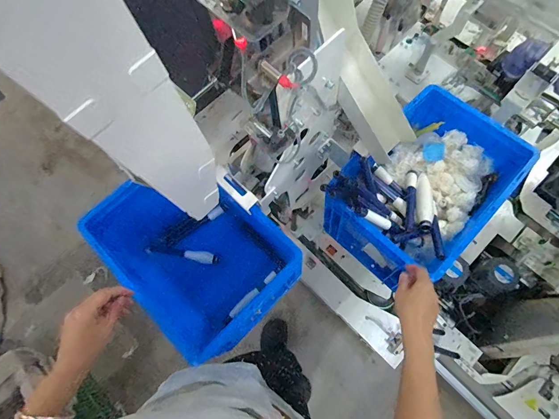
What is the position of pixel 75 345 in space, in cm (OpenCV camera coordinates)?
(-27.9, 18.7, 46.2)

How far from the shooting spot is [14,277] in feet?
5.343

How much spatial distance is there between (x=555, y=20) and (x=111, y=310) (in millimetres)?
1641

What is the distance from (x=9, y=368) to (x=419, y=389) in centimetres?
123.3

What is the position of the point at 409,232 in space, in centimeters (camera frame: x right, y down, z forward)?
(28.7, 5.0, 69.9)

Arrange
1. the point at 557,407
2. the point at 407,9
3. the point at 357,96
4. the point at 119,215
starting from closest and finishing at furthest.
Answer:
the point at 357,96
the point at 119,215
the point at 557,407
the point at 407,9

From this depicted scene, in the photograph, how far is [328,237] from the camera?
1202 millimetres

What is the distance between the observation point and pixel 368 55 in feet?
2.069

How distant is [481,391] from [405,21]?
1.495 m

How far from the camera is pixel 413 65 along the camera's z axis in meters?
1.053

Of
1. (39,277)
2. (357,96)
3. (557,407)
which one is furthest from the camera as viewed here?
(39,277)

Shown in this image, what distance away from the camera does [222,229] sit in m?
0.924

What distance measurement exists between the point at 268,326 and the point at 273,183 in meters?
0.812

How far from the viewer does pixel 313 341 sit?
1326mm

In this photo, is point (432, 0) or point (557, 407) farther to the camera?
point (432, 0)

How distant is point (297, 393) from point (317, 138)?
91.4cm

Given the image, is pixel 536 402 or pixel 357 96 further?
pixel 536 402

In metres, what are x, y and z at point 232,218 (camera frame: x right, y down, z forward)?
(-0.128, 0.024, 0.916)

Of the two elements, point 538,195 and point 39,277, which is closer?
point 538,195

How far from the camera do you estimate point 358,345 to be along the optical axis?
1.273 meters

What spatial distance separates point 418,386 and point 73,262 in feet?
5.662

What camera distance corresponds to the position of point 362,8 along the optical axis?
0.952 meters
